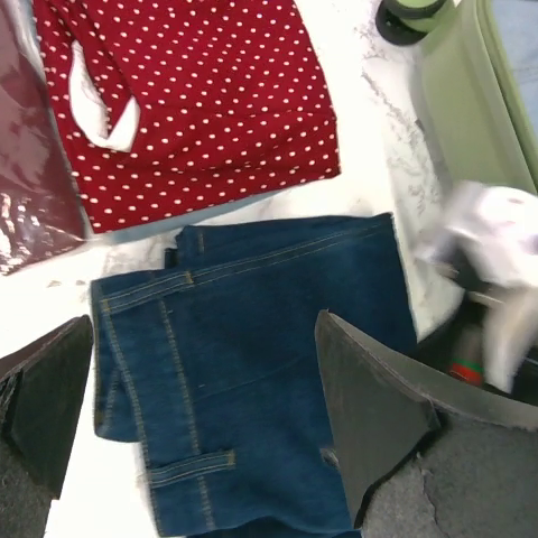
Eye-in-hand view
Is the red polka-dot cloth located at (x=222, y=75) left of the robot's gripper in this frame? nope
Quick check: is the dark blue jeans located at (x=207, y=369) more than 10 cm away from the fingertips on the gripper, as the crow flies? yep
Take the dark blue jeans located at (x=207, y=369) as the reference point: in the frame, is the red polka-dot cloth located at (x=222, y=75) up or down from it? up
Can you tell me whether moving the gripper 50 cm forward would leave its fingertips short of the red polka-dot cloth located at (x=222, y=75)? nope
